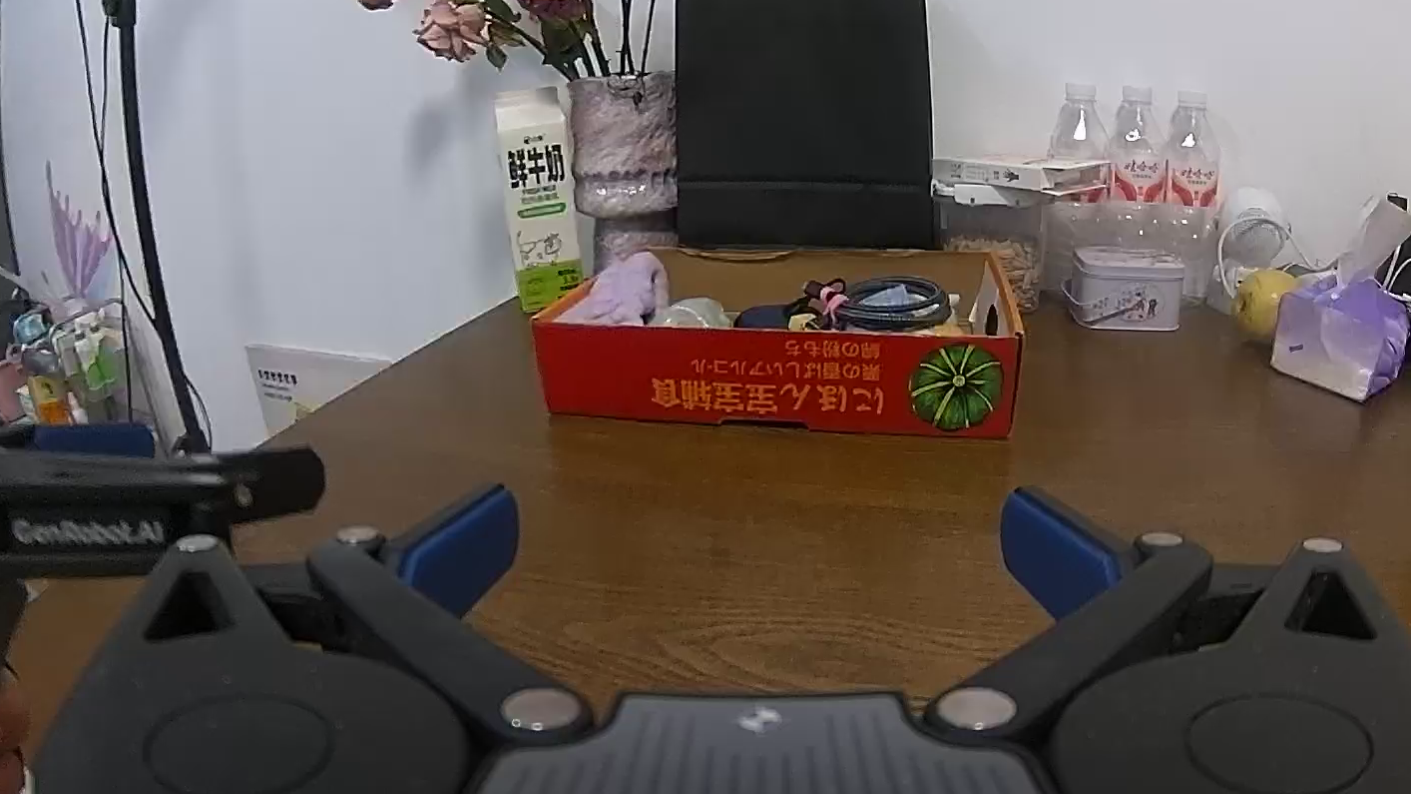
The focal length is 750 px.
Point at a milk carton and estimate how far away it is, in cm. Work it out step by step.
Pixel: (536, 194)
Opposite edges: (505, 205), (572, 197)
Apparent span = sqrt((572 - 505)^2 + (205 - 197)^2) = 67 px
Real span ≈ 7.2 cm
Depth = focal length * real span / apparent span = 750 * 7.2 / 67 = 80.6 cm
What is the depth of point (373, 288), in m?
1.067
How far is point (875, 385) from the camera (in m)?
0.468
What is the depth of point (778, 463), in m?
0.454
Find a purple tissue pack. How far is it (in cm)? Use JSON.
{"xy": [1339, 341], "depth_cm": 47.1}
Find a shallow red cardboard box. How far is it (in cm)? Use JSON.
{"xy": [760, 391], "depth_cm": 48.7}
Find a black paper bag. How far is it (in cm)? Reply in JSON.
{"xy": [805, 109], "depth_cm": 69.6}
